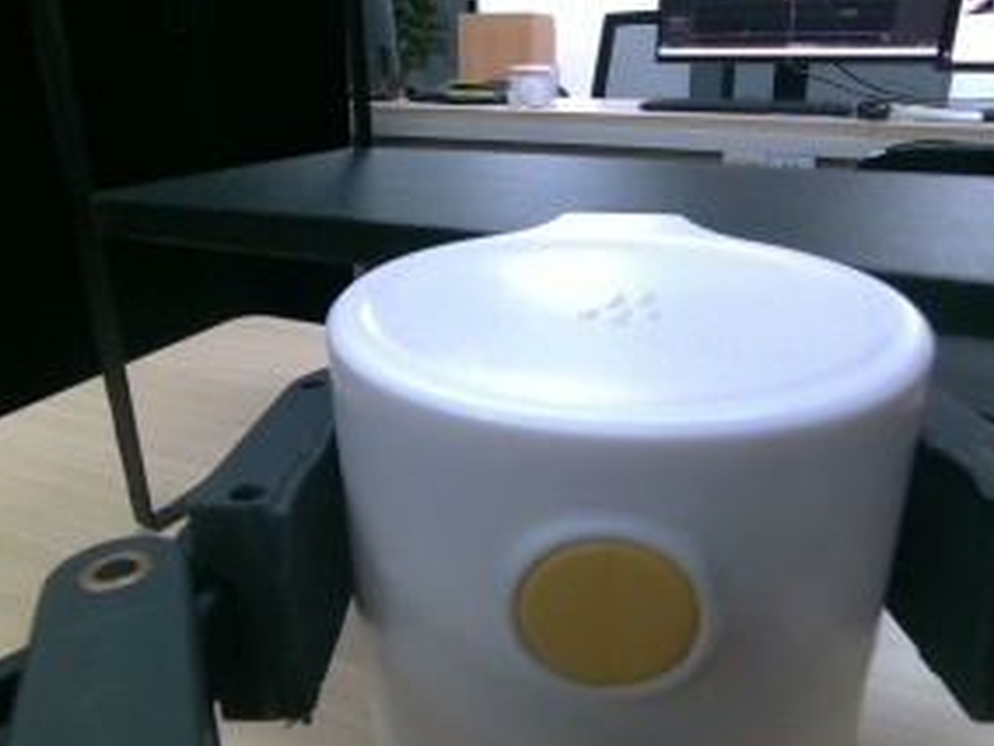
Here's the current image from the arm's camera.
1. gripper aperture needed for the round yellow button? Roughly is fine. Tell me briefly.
15 mm or so.
